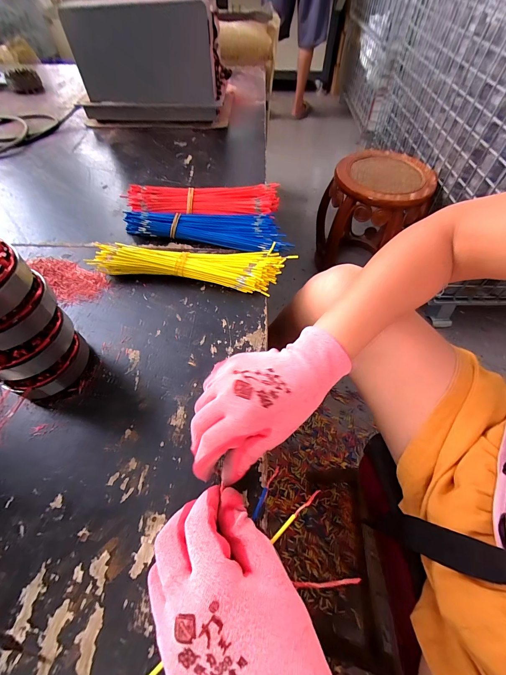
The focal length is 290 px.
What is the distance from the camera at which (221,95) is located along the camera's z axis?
0.689 metres

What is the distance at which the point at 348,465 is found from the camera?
2.614 feet

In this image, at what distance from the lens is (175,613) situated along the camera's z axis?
0.159 metres

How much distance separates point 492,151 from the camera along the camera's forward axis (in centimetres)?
71.8

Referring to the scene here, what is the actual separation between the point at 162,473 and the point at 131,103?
822mm

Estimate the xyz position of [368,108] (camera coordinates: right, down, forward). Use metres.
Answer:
(0.674, -1.337, 1.674)

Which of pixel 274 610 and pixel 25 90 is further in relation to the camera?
pixel 25 90

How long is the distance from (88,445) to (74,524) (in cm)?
6.9

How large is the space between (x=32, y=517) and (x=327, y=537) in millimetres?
678

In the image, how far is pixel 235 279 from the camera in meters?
0.397

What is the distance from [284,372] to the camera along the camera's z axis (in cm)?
23.3

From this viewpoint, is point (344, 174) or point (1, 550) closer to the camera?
point (1, 550)

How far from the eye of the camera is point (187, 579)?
167 millimetres

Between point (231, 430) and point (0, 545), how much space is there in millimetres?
238

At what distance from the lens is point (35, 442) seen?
0.297m

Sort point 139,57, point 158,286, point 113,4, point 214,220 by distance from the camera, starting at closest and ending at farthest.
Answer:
1. point 158,286
2. point 214,220
3. point 113,4
4. point 139,57

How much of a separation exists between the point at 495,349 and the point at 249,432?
46.77 inches

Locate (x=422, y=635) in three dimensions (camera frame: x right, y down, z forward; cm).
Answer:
(18.6, 32.5, 31.2)

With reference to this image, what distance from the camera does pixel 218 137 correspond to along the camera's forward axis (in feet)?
2.172

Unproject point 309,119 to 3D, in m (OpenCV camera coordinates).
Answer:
(0.408, -1.582, 2.075)

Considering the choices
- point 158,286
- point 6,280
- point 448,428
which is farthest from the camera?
point 158,286

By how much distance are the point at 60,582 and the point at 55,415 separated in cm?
15.2

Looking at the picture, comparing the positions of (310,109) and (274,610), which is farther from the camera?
(310,109)
